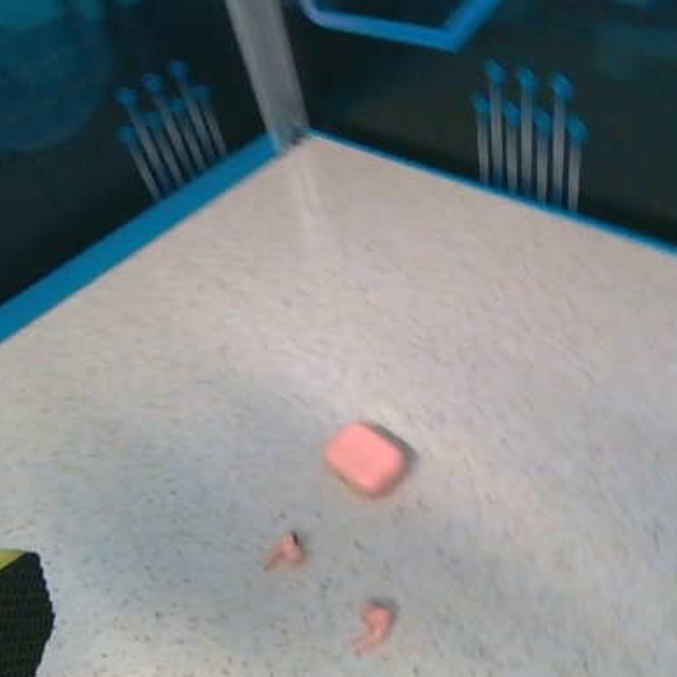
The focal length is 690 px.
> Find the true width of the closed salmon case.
5.6 cm
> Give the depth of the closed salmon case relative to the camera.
49.9 cm
